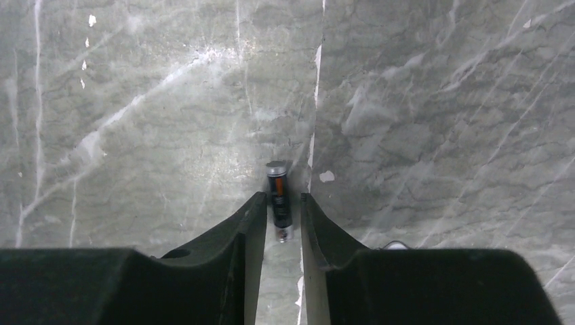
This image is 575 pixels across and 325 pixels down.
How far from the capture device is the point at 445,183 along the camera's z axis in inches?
5.72

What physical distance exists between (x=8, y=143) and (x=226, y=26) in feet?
0.432

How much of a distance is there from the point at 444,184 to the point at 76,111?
185 millimetres

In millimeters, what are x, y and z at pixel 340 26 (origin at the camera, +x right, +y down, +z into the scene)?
(20, -57, 123)

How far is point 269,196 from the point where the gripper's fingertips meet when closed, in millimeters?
7

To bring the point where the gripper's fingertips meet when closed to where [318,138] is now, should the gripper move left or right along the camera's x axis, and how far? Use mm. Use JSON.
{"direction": "right", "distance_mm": 18}

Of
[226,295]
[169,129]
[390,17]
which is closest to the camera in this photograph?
[226,295]

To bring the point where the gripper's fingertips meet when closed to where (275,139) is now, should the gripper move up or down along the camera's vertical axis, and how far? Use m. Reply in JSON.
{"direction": "up", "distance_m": 0.029}

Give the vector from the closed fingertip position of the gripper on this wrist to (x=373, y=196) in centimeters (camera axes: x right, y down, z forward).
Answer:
(4.7, -0.1, 0.1)

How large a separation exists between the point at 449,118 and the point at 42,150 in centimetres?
20.3

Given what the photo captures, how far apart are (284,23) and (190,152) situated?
7.5 cm

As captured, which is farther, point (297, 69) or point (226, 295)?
point (297, 69)

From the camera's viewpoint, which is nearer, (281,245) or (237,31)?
(237,31)

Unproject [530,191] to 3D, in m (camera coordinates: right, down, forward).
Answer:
(0.118, 0.015, 0.144)

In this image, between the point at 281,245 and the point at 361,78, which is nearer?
the point at 361,78

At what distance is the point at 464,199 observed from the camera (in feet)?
0.484

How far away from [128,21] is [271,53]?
64 millimetres

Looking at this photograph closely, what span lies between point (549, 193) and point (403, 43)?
4.17 inches

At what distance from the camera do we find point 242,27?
12.6 cm

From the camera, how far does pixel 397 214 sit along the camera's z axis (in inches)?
6.02

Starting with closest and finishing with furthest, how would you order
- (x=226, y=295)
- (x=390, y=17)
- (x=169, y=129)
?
(x=226, y=295) < (x=390, y=17) < (x=169, y=129)

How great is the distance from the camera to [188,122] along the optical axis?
0.466 feet

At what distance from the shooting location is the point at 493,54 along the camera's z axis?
0.406 ft

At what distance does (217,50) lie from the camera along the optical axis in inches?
5.10

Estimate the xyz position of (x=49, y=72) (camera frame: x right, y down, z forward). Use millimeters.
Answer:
(-115, -42, 137)

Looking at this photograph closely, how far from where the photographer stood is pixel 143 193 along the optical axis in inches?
6.18

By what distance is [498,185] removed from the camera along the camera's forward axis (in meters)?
0.144
